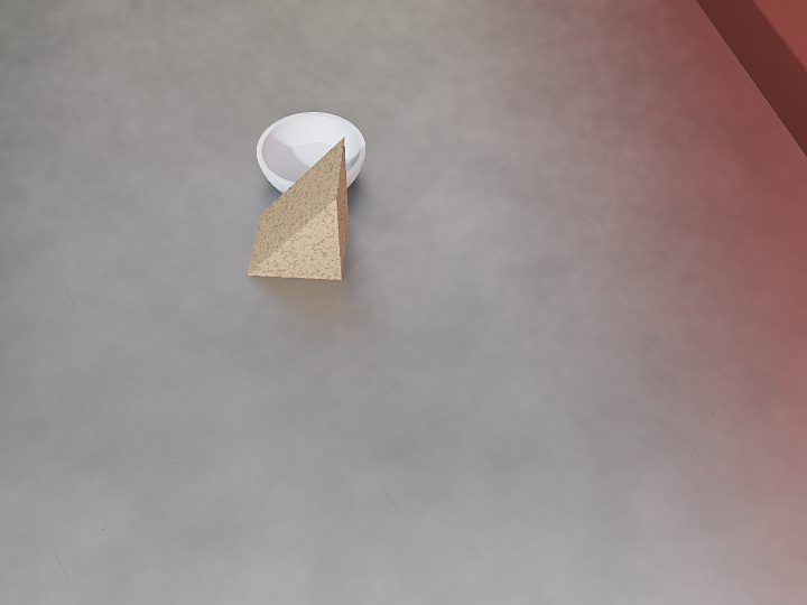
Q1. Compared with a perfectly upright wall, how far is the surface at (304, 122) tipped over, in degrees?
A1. 13°

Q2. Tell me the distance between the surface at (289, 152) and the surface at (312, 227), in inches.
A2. 5.1in

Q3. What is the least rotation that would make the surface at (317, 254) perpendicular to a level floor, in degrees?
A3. 0°

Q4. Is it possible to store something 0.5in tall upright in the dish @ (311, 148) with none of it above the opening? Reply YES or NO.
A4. YES

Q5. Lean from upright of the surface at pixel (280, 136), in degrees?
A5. 18°

